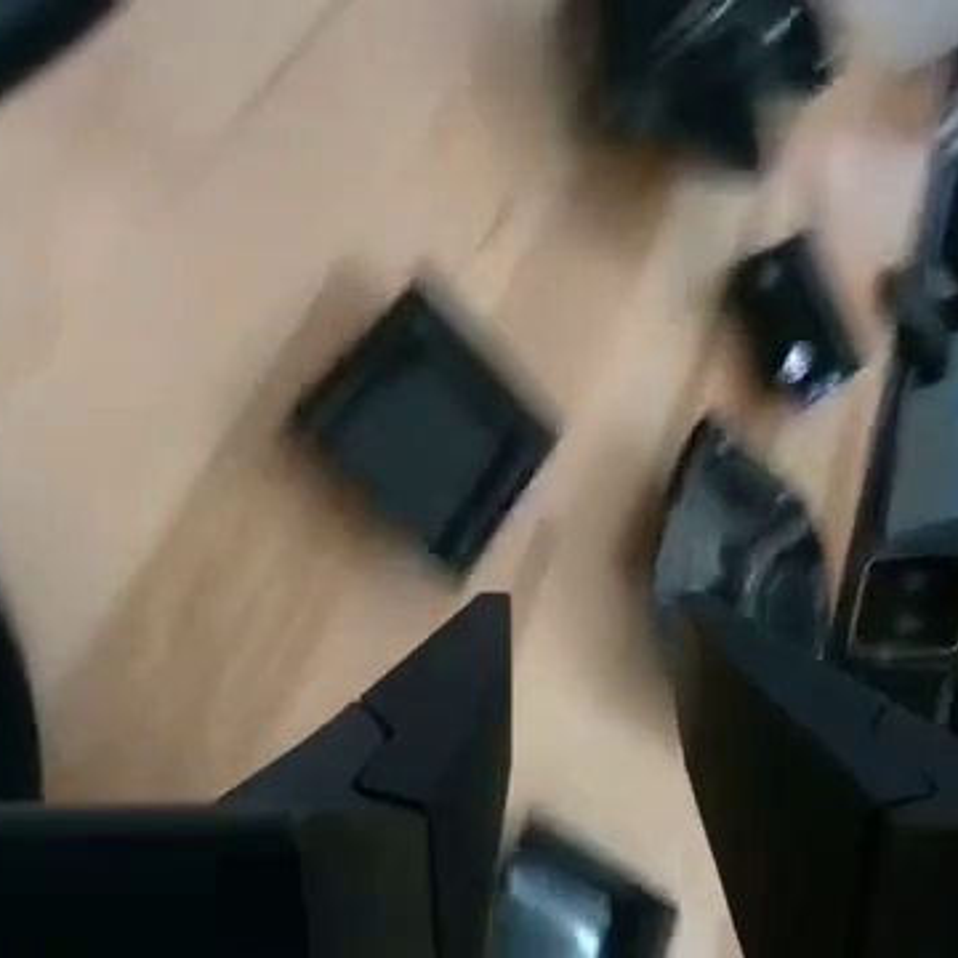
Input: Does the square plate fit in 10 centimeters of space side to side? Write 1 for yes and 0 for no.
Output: 1
